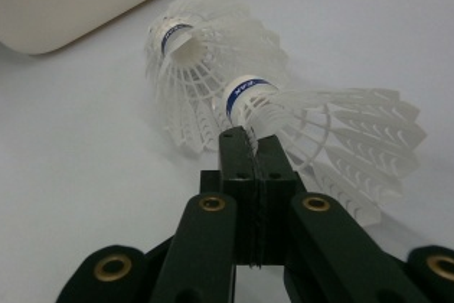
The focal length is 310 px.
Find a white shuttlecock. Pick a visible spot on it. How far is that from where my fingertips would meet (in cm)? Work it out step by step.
Where the fingertips would meet: at (243, 152), depth ~ 11.2 cm
White shuttlecock: at (348, 130), depth ~ 11.4 cm
Forward = object depth - fingertip depth = 11.4 - 11.2 = 0.2 cm
Right of the fingertips ~ 3.8 cm
Down from the fingertips ~ -0.8 cm
Distance = sqrt(forward**2 + right**2 + down**2) = sqrt(0.2**2 + 3.8**2 + (-0.8)**2) = 3.9 cm
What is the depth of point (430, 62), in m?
0.17
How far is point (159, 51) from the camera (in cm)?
16.9
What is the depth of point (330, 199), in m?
0.07
